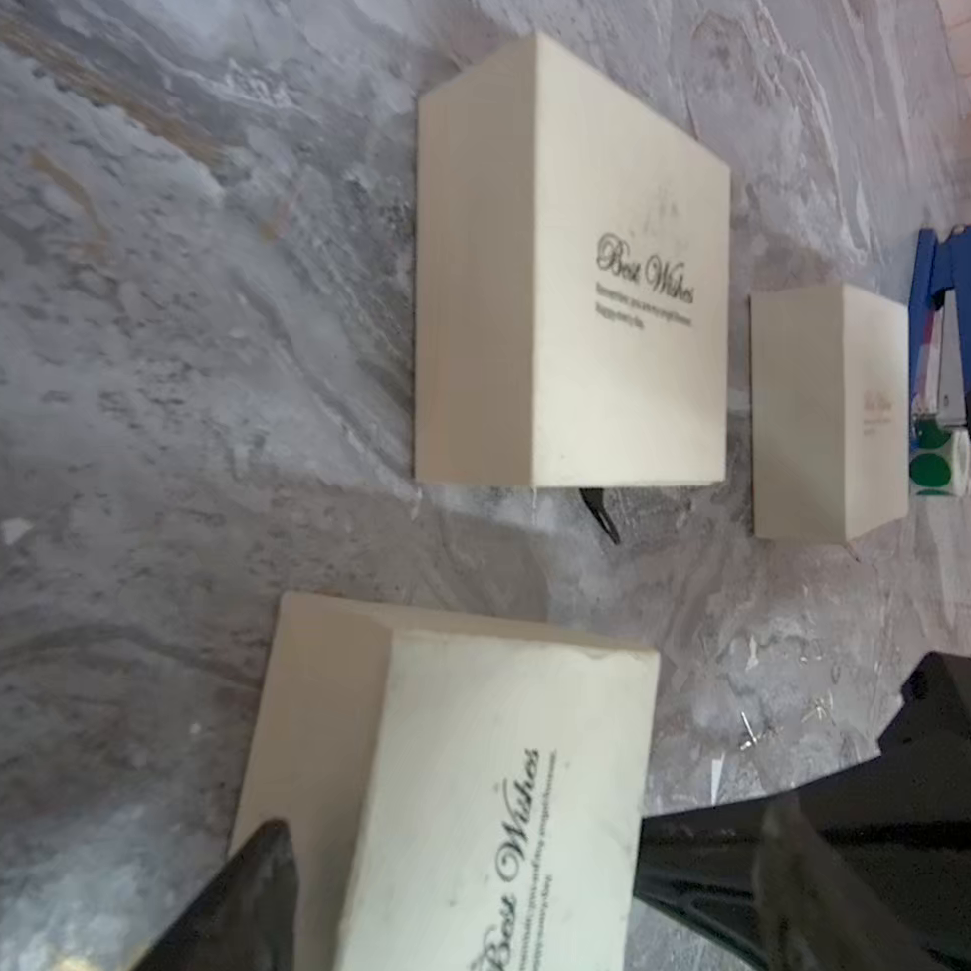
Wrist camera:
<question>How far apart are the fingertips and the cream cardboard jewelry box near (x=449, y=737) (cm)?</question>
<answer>1.8 cm.</answer>
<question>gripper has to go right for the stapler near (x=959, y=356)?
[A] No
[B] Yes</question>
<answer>B</answer>
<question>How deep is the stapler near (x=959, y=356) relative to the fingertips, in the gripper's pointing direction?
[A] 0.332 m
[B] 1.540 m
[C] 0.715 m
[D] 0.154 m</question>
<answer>A</answer>
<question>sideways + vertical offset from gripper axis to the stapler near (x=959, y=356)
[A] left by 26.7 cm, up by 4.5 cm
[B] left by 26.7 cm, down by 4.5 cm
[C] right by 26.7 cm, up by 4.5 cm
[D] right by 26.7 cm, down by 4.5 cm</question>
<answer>D</answer>
